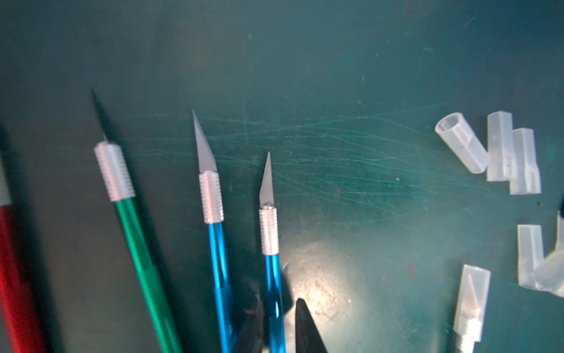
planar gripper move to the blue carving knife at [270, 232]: Left 0.00 meters and up 0.03 meters
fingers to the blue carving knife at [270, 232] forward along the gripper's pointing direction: 0.01 meters
